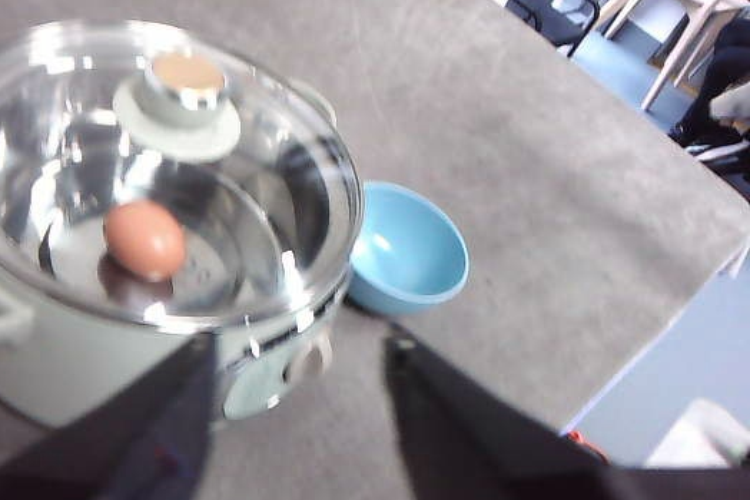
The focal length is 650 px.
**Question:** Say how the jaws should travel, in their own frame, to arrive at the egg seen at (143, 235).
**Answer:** 4.1 inches to the left, 3.6 inches down and 11.1 inches forward.

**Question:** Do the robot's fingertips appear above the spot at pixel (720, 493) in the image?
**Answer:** Yes.

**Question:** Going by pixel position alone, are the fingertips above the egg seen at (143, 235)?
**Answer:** No.

